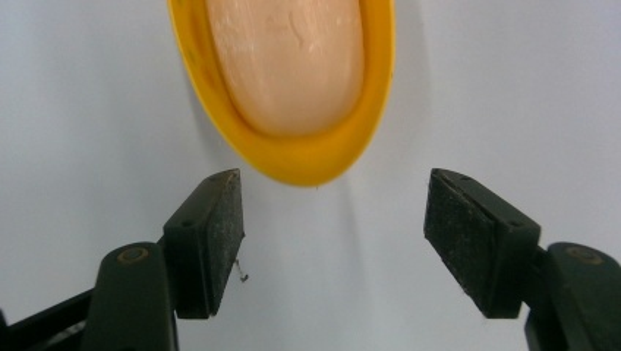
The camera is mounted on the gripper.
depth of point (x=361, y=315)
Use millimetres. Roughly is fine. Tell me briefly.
Roughly 185 millimetres.
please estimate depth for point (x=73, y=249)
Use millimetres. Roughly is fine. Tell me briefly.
168 millimetres or so.
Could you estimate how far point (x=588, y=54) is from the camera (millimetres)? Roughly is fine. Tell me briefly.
170 millimetres, roughly.
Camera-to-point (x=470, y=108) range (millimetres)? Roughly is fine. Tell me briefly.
Depth: 171 millimetres.
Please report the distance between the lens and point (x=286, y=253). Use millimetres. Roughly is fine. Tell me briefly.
Approximately 177 millimetres.
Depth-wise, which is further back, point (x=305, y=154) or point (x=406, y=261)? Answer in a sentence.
Point (x=406, y=261) lies farther out.
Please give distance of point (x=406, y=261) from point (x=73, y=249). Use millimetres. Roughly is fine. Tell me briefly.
~182 millimetres
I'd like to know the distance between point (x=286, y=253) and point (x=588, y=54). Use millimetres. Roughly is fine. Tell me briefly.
roughly 195 millimetres
